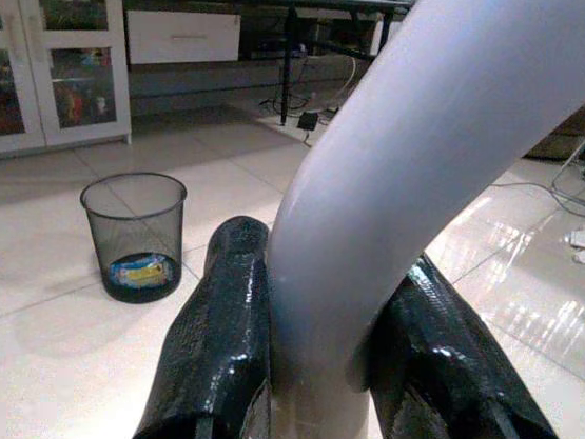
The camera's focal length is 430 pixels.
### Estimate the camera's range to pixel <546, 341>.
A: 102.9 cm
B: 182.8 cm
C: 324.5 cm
A: 102.9 cm

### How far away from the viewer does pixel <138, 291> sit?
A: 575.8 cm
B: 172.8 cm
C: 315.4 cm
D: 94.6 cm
D: 94.6 cm

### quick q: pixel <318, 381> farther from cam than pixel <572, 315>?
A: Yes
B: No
B: No

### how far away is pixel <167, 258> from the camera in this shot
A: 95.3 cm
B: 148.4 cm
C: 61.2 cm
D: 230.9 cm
A: 95.3 cm

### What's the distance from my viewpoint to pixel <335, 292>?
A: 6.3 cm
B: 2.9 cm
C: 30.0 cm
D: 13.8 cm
A: 6.3 cm

